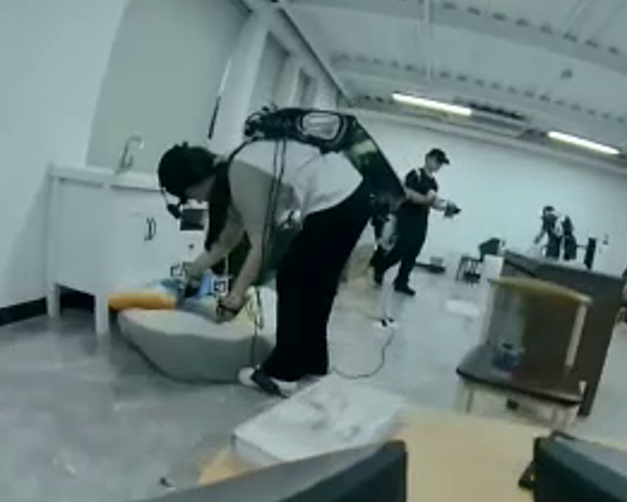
Q: Estimate how far from the lens pixel (162,320) is.
A: 168 cm.
Q: In this photo, does pixel (344,162) lie less than 100 cm from the point the shot was taken from?
A: No.
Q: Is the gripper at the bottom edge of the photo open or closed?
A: The gripper is open, with a wide gap between its two dark jaws.
Q: If you measured from the camera, would the person at pixel (270,246) or pixel (438,330) be closer?
A: The person at pixel (270,246).
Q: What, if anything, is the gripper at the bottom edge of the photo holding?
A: Nothing.
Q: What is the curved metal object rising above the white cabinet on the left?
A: A faucet.
